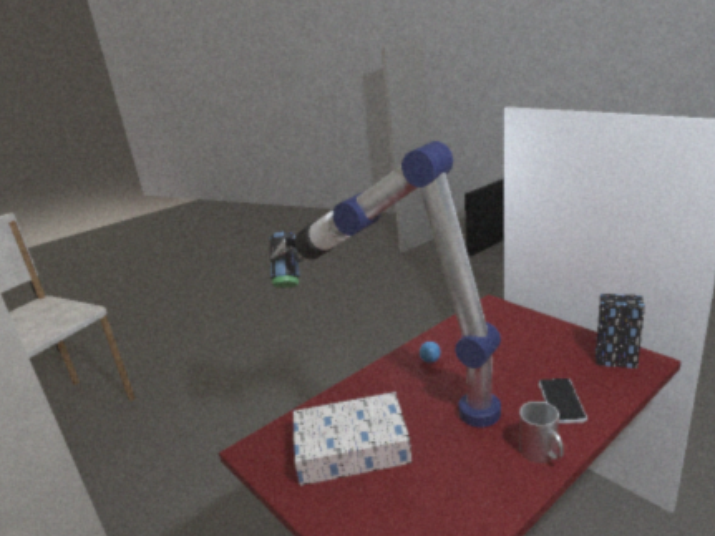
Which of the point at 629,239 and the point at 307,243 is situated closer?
the point at 307,243

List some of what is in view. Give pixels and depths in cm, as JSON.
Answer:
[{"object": "phone", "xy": [563, 399], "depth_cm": 126.6}, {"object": "box", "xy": [350, 438], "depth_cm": 115.7}, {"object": "jar", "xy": [284, 263], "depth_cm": 142.2}, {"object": "mug", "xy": [539, 437], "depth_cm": 108.1}]

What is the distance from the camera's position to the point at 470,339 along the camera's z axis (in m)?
1.149

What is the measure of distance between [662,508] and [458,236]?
123.8 cm

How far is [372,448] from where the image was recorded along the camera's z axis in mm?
1129

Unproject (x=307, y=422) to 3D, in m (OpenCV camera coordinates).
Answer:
(-0.107, 0.337, 1.225)

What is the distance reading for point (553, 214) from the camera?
5.330 ft

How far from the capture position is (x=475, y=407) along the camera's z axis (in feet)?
4.038

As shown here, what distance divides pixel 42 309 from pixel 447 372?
1.881m

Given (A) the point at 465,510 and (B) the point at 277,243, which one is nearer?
(A) the point at 465,510

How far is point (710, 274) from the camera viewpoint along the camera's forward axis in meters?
1.324

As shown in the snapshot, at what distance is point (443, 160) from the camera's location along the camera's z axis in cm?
107.1

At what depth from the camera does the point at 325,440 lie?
3.814 ft

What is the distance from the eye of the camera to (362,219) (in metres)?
1.154

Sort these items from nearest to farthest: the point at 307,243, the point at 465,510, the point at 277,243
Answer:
the point at 465,510 < the point at 307,243 < the point at 277,243

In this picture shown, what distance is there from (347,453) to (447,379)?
1.270 ft

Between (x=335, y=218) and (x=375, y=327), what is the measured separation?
1778 millimetres

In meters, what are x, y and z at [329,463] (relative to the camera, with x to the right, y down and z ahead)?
(-0.056, 0.396, 1.130)
